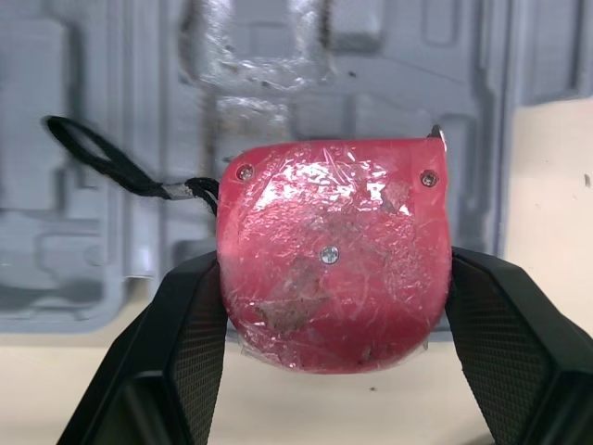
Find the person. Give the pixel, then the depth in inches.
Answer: Not found
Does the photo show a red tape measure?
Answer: Yes
